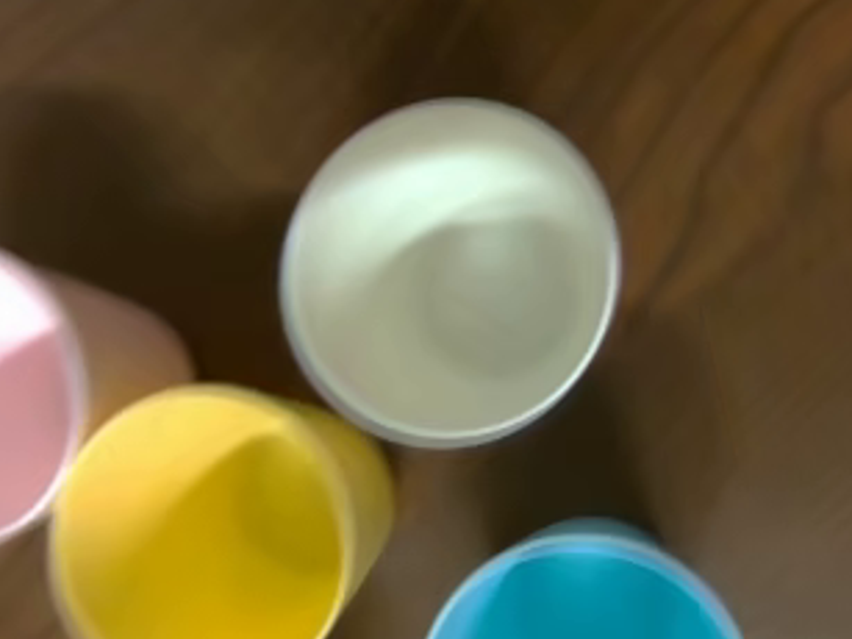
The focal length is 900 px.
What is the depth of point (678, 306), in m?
0.28
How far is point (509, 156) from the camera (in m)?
0.21
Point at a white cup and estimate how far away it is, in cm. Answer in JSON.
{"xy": [450, 254], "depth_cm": 28.2}
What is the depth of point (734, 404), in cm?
27.9
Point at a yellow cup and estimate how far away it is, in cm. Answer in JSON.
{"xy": [223, 509], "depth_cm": 28.4}
